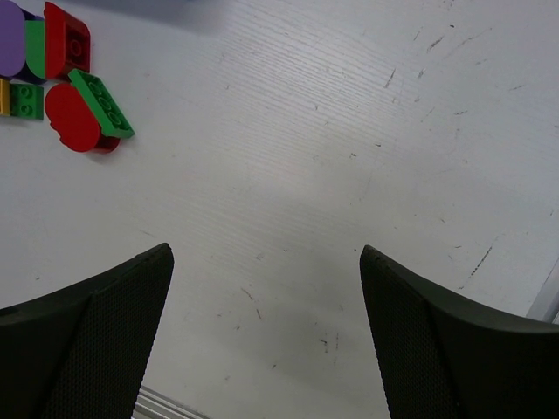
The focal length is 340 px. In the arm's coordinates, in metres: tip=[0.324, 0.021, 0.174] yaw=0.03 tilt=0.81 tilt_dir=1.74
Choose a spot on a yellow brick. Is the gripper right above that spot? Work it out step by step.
Yellow brick: pixel (3, 113)
Going straight down, the gripper lands at: (298, 216)
Offset right in the image ≈ -0.272 m
Offset up in the image ≈ 0.093 m
Image right, in the arm's axes = (cos(yaw), sin(yaw)) = (cos(0.03), sin(0.03)) = (1.000, 0.030)
Image up, in the arm's axes = (-sin(yaw), cos(yaw)) = (-0.030, 1.000)
Move = offset right × image right + offset up × image up = -0.272 × (1.000, 0.030) + 0.093 × (-0.030, 1.000) = (-0.275, 0.085) m
Goal = tip + move = (0.324, 0.021) + (-0.275, 0.085) = (0.049, 0.106) m
Distance to move = √((-0.275)² + 0.085²) = 0.288 m
Lined up (within 0.02 m)? 0.288 ≥ 0.02, so no
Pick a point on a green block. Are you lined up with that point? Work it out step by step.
Green block: pixel (90, 86)
Going straight down, the gripper lands at: (298, 216)
Offset right in the image ≈ -0.182 m
Offset up in the image ≈ 0.114 m
Image right, in the arm's axes = (cos(yaw), sin(yaw)) = (cos(0.03), sin(0.03)) = (1.000, 0.030)
Image up, in the arm's axes = (-sin(yaw), cos(yaw)) = (-0.030, 1.000)
Move = offset right × image right + offset up × image up = -0.182 × (1.000, 0.030) + 0.114 × (-0.030, 1.000) = (-0.185, 0.109) m
Goal = tip + move = (0.324, 0.021) + (-0.185, 0.109) = (0.139, 0.130) m
Distance to move = √((-0.185)² + 0.109²) = 0.215 m
Lined up (within 0.02 m)? 0.215 ≥ 0.02, so no
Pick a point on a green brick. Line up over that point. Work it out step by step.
Green brick: pixel (33, 26)
Going straight down, the gripper lands at: (298, 216)
Offset right in the image ≈ -0.228 m
Offset up in the image ≈ 0.163 m
Image right, in the arm's axes = (cos(yaw), sin(yaw)) = (cos(0.03), sin(0.03)) = (1.000, 0.030)
Image up, in the arm's axes = (-sin(yaw), cos(yaw)) = (-0.030, 1.000)
Move = offset right × image right + offset up × image up = -0.228 × (1.000, 0.030) + 0.163 × (-0.030, 1.000) = (-0.233, 0.156) m
Goal = tip + move = (0.324, 0.021) + (-0.233, 0.156) = (0.091, 0.177) m
Distance to move = √((-0.233)² + 0.156²) = 0.280 m
Lined up before moving (within 0.02 m)? 0.280 ≥ 0.02, so no
